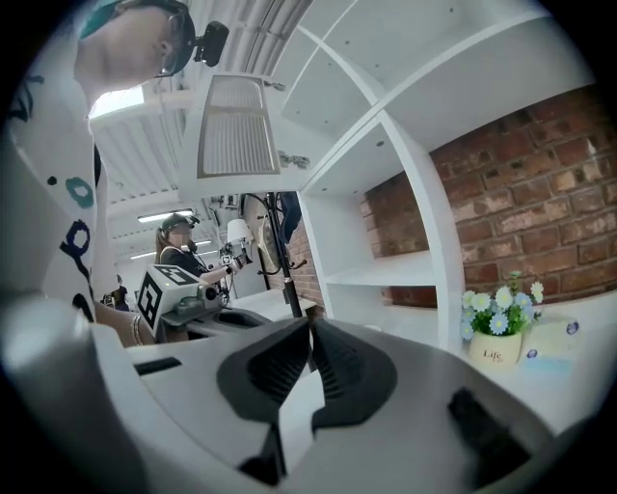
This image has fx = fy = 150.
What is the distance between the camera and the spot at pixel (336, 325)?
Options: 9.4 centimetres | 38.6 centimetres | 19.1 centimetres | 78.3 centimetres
9.4 centimetres
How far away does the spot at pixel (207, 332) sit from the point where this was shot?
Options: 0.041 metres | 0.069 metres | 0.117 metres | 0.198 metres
0.117 metres
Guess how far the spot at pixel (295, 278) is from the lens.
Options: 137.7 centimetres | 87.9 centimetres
137.7 centimetres
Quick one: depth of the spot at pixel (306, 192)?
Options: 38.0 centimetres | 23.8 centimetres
38.0 centimetres
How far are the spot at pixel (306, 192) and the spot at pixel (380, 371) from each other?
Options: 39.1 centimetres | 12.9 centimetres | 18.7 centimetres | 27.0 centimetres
39.1 centimetres
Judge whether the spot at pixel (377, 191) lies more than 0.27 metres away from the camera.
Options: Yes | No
Yes
